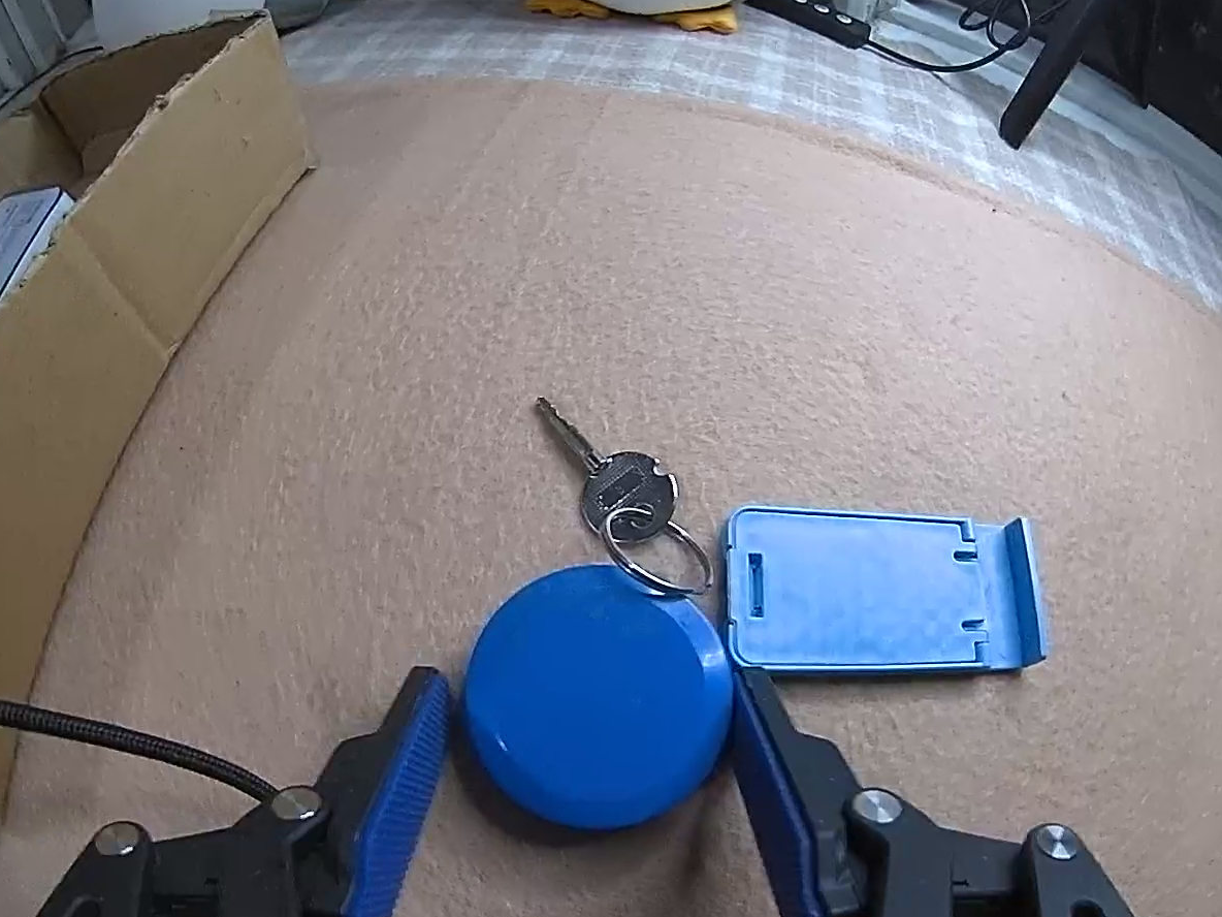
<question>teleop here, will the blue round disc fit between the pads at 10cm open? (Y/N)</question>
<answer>Y</answer>
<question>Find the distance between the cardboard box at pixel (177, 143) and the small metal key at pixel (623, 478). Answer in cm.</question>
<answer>15.0cm</answer>
